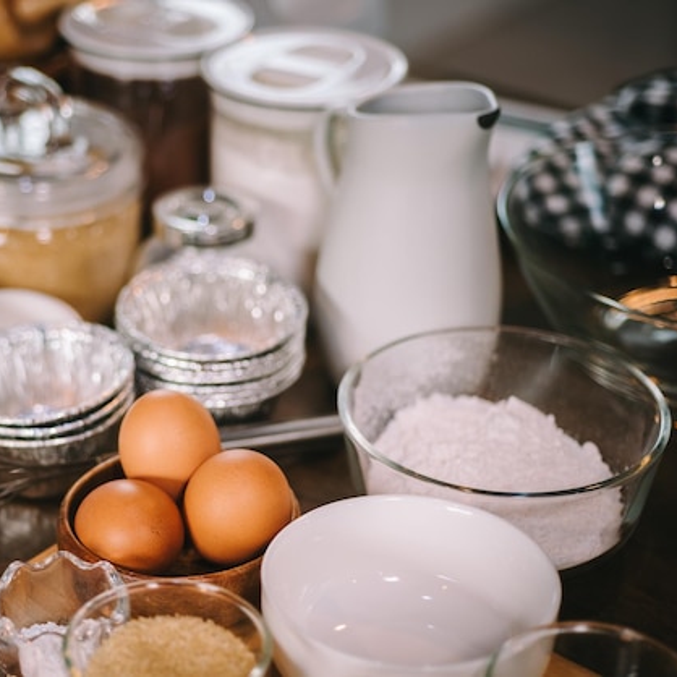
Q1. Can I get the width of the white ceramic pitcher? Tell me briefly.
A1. About 84 millimeters.

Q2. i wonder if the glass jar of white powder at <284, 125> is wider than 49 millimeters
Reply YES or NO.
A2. YES

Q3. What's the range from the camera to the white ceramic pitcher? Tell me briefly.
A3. Approximately 817 millimeters.

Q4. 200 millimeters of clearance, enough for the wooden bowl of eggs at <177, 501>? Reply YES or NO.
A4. YES

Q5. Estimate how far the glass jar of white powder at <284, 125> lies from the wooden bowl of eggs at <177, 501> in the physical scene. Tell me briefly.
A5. Around 246 millimeters, point to point.

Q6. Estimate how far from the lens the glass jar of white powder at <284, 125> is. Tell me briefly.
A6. Maybe 887 millimeters.

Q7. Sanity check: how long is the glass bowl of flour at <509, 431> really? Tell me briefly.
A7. Looks like 150 millimeters.

